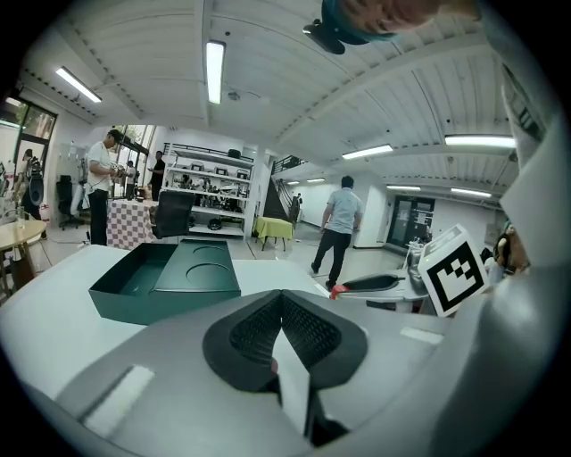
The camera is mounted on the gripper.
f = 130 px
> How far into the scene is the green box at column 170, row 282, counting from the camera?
The green box at column 170, row 282 sits about 17.2 cm away.
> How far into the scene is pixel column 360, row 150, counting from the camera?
Pixel column 360, row 150 sits about 240.5 cm away.
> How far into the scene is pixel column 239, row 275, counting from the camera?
Pixel column 239, row 275 sits about 37.2 cm away.
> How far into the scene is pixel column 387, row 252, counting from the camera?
Pixel column 387, row 252 sits about 484.3 cm away.
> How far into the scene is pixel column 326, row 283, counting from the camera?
Pixel column 326, row 283 sits about 200.1 cm away.
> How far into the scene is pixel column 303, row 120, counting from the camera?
Pixel column 303, row 120 sits about 225.8 cm away.
